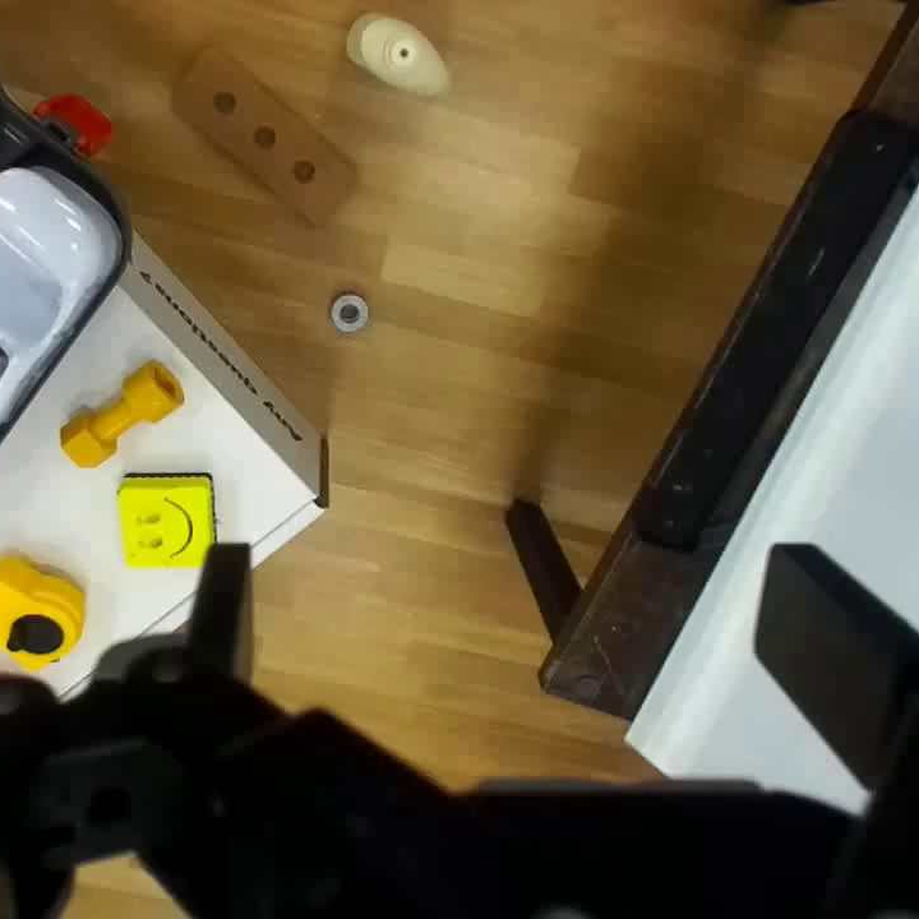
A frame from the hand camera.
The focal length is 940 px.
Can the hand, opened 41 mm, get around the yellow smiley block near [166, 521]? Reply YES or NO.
NO

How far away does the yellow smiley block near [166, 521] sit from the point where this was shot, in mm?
524 mm

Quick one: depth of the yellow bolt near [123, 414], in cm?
50.4 cm

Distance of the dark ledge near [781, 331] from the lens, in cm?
39.8 cm

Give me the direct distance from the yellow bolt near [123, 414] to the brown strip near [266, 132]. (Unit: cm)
19.9 cm

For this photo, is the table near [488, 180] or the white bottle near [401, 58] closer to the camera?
the white bottle

